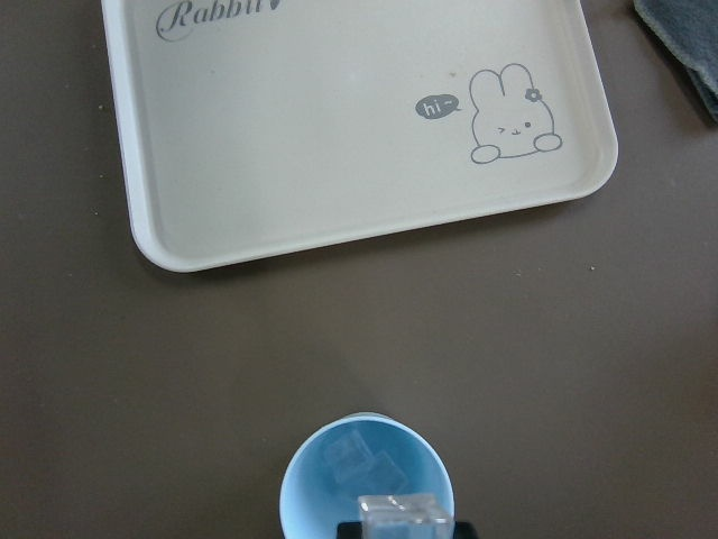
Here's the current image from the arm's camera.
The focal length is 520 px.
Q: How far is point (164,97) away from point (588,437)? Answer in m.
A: 0.342 metres
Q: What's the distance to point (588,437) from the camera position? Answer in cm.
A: 31.3 centimetres
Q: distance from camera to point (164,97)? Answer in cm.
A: 33.9 centimetres
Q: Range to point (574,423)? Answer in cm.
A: 31.4 centimetres
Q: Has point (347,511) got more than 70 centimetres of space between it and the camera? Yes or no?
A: no
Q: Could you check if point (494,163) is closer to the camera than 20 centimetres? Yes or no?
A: no
